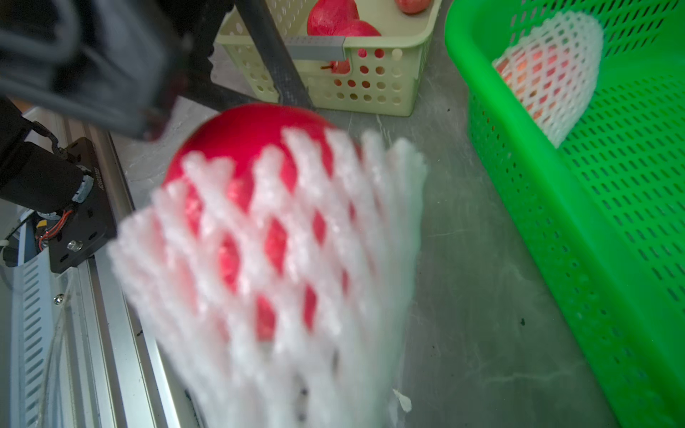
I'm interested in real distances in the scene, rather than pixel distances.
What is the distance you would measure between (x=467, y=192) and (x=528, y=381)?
12.8 centimetres

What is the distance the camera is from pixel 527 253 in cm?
17.8

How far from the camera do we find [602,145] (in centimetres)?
19.6

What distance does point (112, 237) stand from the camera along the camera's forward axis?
0.902 ft

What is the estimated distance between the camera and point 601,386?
14.2 centimetres

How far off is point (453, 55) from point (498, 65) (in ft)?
0.20

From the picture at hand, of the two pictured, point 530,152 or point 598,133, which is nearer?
point 530,152

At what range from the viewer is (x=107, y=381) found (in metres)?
0.21

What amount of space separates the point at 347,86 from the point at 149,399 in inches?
12.23

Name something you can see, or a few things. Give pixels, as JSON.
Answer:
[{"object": "white foam net", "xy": [297, 259]}]

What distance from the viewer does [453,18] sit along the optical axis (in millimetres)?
156

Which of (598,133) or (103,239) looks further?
(103,239)

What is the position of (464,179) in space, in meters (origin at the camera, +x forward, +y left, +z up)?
(0.213, -0.115, 0.025)

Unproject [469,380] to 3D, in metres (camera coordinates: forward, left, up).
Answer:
(0.156, -0.088, -0.104)

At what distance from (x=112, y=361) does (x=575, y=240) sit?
13.27 inches

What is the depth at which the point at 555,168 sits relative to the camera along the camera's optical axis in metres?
0.10

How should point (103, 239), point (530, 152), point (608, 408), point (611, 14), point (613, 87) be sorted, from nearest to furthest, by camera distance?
point (530, 152) → point (608, 408) → point (611, 14) → point (613, 87) → point (103, 239)

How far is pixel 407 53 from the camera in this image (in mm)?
191
